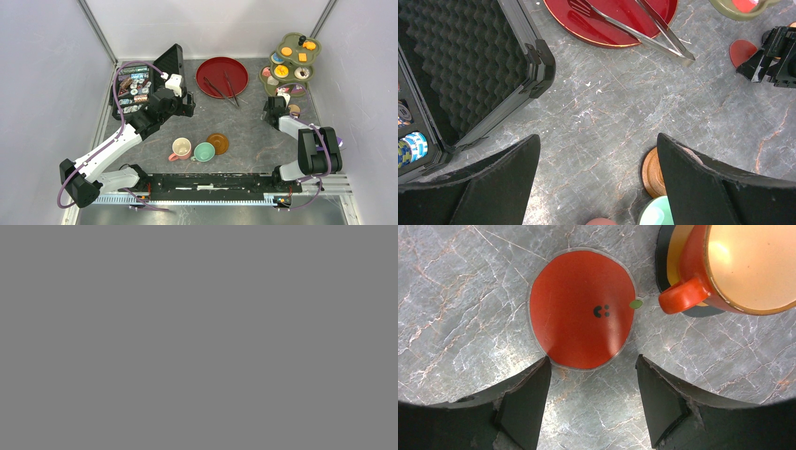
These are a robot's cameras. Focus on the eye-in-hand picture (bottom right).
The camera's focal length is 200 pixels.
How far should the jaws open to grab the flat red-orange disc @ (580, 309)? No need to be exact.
Close to 8 centimetres.
